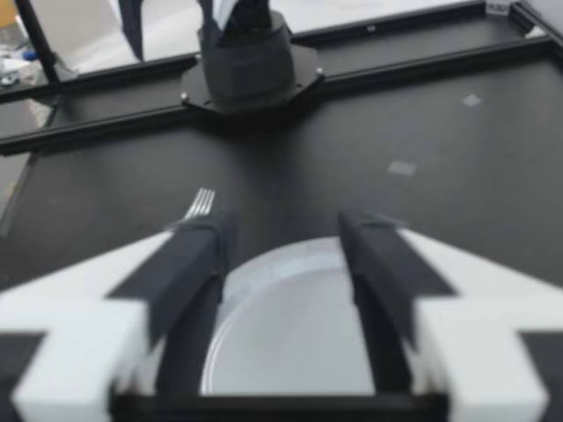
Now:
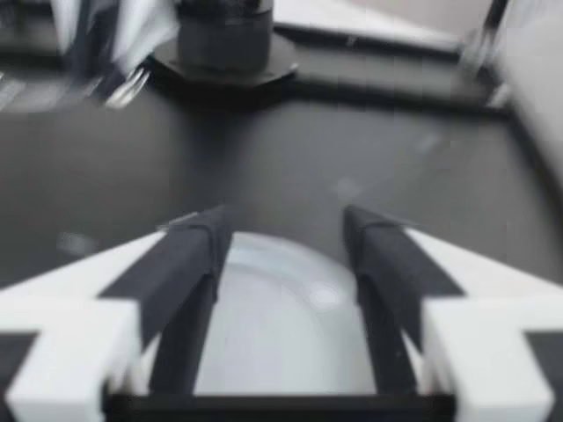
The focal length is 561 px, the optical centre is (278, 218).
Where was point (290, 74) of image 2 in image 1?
[318, 79]
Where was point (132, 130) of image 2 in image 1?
[186, 176]
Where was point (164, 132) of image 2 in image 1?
[216, 169]
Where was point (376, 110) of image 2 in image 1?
[412, 86]
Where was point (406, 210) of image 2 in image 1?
[465, 174]
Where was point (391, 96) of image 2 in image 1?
[423, 68]
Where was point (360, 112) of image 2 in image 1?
[396, 93]
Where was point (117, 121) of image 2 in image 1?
[171, 172]
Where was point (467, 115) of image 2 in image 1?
[507, 62]
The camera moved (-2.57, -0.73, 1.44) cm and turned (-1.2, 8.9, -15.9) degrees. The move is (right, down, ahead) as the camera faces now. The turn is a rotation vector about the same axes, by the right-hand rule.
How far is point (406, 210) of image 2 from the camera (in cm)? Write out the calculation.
Match in image 1: (465, 174)
Lens distortion: small
With the camera's turn undone = (465, 174) rotated by (1.2, -8.9, 15.9) degrees = (380, 203)
Parallax in x = 380 - 406 = -26 px
Pixels from centre = 380 - 278 = 102 px
Depth = (focal length * move right - pixels from centre * move ahead) / parallax = (561 * (-2.57) - 102 * 1.44) / (-26) = (-1441.77 - 146.88) / (-26) = -1588.65 / (-26) = 61.1 cm
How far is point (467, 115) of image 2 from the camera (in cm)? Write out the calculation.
Match in image 1: (507, 62)
Lens distortion: small
With the camera's turn undone = (507, 62) rotated by (1.2, -8.9, 15.9) degrees = (446, 112)
Parallax in x = 446 - 467 = -21 px
Pixels from centre = 446 - 278 = 168 px
Depth = (focal length * move right - pixels from centre * move ahead) / parallax = (561 * (-2.57) - 168 * 1.44) / (-21) = (-1441.77 - 241.92) / (-21) = -1683.69 / (-21) = 80.2 cm
